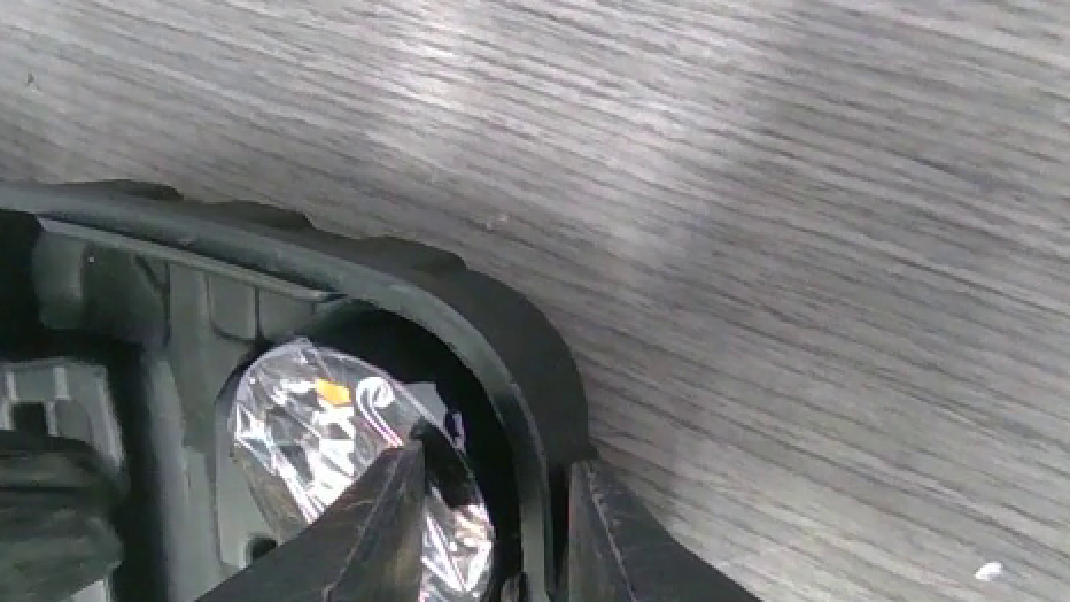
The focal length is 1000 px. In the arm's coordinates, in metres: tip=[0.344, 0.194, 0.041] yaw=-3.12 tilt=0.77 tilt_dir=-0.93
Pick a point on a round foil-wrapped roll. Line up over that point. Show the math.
Round foil-wrapped roll: at (322, 410)
Where the gripper would land: (492, 474)
Gap right in the picture ≈ -0.028 m
Gap up in the picture ≈ 0.008 m
Picture right, in the arm's axes = (cos(yaw), sin(yaw)) = (cos(-3.12), sin(-3.12)) = (-1.000, -0.022)
Picture up, in the arm's axes = (-sin(yaw), cos(yaw)) = (0.022, -1.000)
Move = gap right × picture right + gap up × picture up = -0.028 × (-1.000, -0.022) + 0.008 × (0.022, -1.000) = (0.028, -0.007) m
Goal = tip + move = (0.344, 0.194) + (0.028, -0.007) = (0.372, 0.187) m
Distance to move = √(0.028² + (-0.007)²) = 0.029 m
Lined up before the move (within 0.02 m)? 0.029 ≥ 0.02, so no
